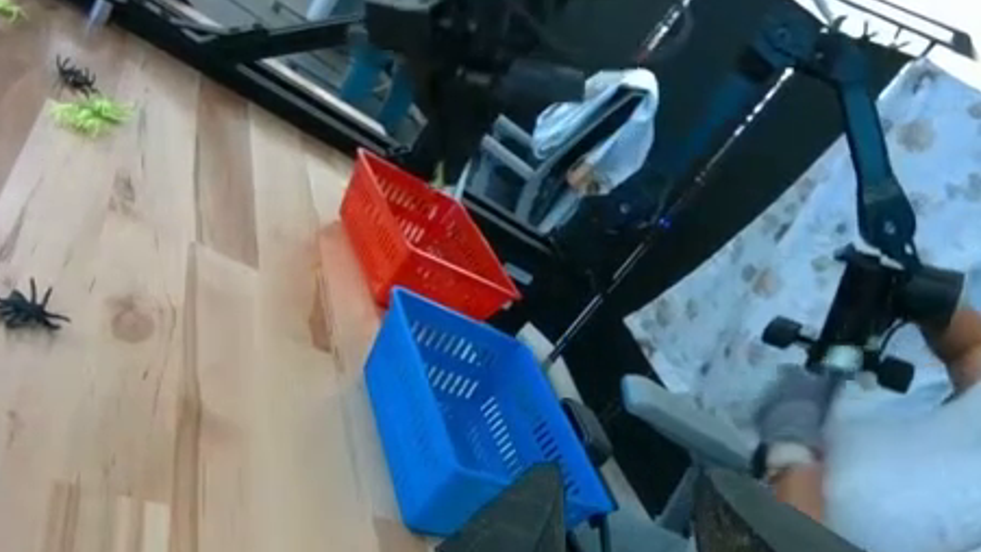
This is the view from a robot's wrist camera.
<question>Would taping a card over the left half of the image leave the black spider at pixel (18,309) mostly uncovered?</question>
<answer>no</answer>
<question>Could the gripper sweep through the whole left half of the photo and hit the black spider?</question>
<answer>yes</answer>
